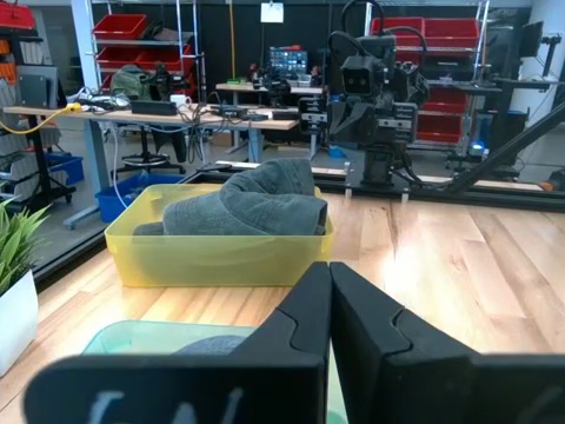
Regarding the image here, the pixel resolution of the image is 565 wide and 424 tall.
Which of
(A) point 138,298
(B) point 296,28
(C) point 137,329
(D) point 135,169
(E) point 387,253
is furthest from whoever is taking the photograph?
(B) point 296,28

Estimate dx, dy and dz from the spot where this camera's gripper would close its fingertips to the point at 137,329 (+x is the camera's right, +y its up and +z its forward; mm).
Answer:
(-117, -64, 165)

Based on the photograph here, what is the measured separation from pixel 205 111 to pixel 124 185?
1.24 meters

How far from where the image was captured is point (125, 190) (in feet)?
10.87

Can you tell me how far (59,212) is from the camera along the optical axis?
3252mm

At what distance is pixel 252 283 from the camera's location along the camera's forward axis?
447 mm

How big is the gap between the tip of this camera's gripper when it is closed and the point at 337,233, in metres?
0.49

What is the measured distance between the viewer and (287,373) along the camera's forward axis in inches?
1.35

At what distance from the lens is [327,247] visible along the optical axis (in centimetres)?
44.1

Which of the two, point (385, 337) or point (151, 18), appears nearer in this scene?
point (385, 337)

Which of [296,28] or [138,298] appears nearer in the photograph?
[138,298]

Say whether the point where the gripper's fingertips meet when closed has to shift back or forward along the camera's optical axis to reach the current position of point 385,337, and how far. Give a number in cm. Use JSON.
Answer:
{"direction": "back", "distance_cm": 4.6}

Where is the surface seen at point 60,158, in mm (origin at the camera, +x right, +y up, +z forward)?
(-2044, 493, 3567)

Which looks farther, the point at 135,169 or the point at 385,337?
the point at 135,169

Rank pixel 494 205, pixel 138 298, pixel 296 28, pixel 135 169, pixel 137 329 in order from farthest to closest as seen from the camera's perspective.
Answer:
pixel 296 28, pixel 135 169, pixel 494 205, pixel 138 298, pixel 137 329

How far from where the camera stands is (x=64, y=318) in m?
0.39

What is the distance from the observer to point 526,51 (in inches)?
143.92

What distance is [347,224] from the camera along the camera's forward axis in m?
0.63

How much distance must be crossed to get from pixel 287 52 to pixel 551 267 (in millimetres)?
4266

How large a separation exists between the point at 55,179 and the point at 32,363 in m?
3.66

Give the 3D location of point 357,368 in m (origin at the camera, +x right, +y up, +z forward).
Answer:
(0.015, -0.031, 0.074)

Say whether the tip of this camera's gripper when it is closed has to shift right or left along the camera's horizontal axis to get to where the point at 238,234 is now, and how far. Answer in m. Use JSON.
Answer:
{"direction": "left", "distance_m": 0.063}

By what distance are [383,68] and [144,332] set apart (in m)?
0.50

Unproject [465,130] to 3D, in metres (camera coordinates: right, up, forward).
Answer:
(1.916, 0.855, 3.916)

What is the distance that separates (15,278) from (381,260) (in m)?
0.41

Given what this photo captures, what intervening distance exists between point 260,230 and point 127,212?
17.3 cm

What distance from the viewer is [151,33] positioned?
4.40 metres
